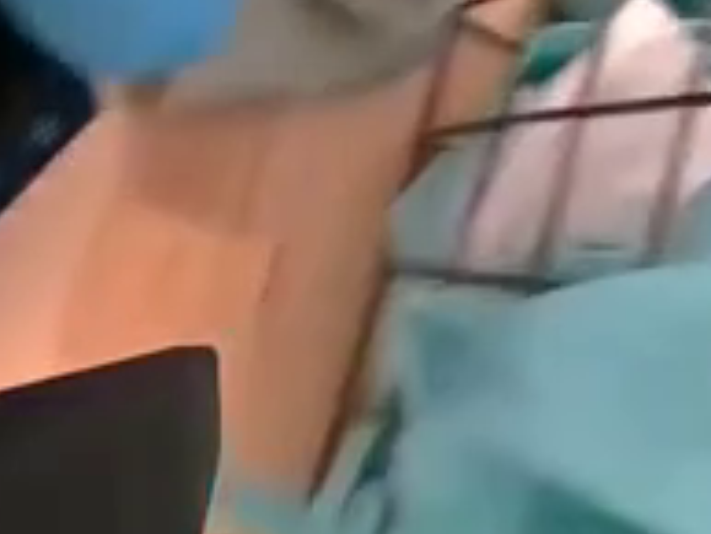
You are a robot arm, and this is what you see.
Q1. Depth reading at the surface at (226,403), in cm?
A1. 23.4cm.

Q2. Where along the depth axis is the surface at (134,219), counting from the camera, in cm?
A2. 22.0cm.

Q3. Give me the range from the camera to the surface at (134,318). Measure in cm.
A3. 22.2cm.

Q4. Tell me the distance from the camera to the surface at (462,259). Measure in cm.
A4. 21.1cm.

Q5. Guess how far the surface at (524,267) is from the lens. Measure in cm.
A5. 19.6cm.

Q6. What's the camera depth reading for the surface at (160,237), in cm?
A6. 22.3cm.

